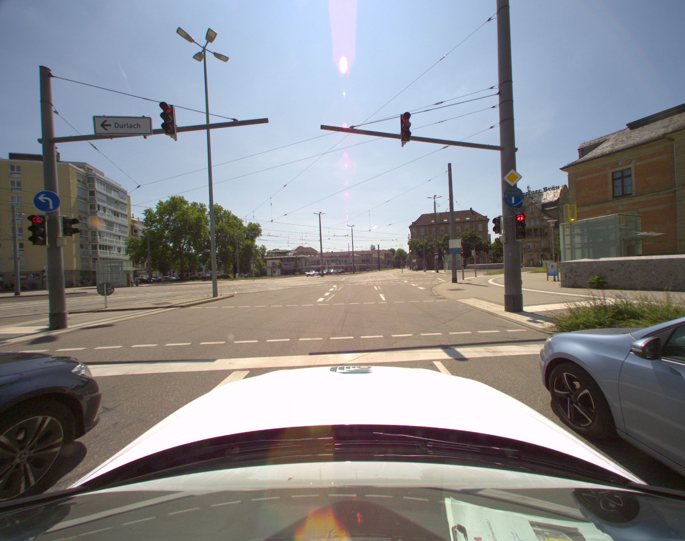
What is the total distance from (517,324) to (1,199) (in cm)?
7630

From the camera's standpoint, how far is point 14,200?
45.7m

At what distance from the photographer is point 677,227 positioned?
67.6ft

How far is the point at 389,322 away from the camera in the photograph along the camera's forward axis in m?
7.34

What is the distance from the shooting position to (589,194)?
25.2 m

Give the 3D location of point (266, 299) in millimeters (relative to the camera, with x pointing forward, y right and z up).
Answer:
(13879, -4382, -1652)

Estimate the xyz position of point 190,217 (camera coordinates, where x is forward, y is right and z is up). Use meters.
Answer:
(54.62, -33.34, 10.84)

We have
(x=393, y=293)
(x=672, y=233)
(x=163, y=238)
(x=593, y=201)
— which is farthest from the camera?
(x=163, y=238)

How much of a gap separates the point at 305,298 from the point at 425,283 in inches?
498

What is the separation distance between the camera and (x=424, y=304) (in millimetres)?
10824

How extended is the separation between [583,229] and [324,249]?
4373 cm

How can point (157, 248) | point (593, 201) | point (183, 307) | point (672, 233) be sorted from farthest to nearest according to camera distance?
point (157, 248), point (593, 201), point (672, 233), point (183, 307)

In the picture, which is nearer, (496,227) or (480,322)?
(480,322)

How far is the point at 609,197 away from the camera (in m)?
24.0

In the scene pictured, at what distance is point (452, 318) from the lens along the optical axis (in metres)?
7.74

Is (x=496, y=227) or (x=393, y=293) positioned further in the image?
(x=393, y=293)

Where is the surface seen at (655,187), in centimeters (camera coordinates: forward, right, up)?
(2157, 2593, 674)

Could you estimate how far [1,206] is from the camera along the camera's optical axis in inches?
1760

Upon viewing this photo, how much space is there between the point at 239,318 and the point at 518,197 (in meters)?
9.85

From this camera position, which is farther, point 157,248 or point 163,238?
point 157,248

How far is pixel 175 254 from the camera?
59.2 meters

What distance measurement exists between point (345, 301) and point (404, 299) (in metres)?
2.99

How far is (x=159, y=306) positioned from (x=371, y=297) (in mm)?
9882
